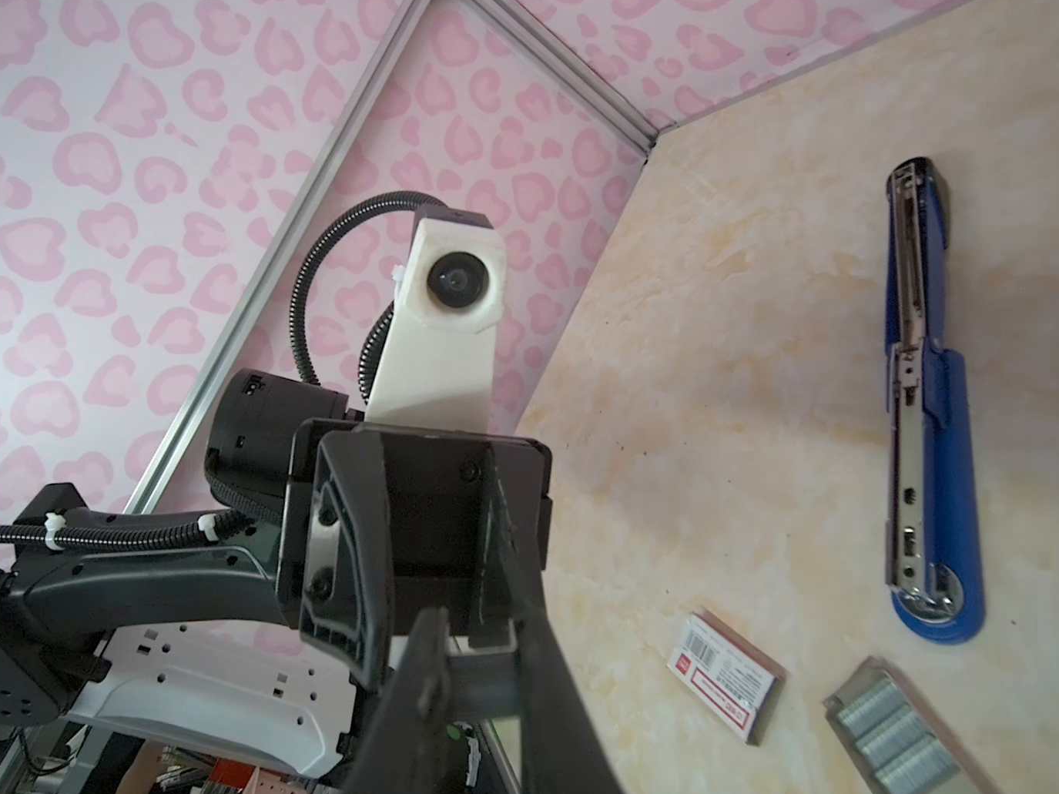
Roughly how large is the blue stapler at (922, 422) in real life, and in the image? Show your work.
Real size ≈ 28.7 cm
Opposite edges: (904, 163), (939, 642)
Size in pixels = √((939 - 904)² + (642 - 163)²) = 480 px
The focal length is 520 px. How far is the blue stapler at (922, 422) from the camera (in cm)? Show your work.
Depth = focal length · real size / size in pixels = 520 · 28.7 / 480 = 31.1 cm
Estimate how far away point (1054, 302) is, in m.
0.280
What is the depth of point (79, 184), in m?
0.631
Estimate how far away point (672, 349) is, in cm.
53.0
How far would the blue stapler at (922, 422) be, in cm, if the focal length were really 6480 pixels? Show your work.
Depth = focal length · real size / size in pixels = 6480 · 28.7 / 480 = 387.4 cm
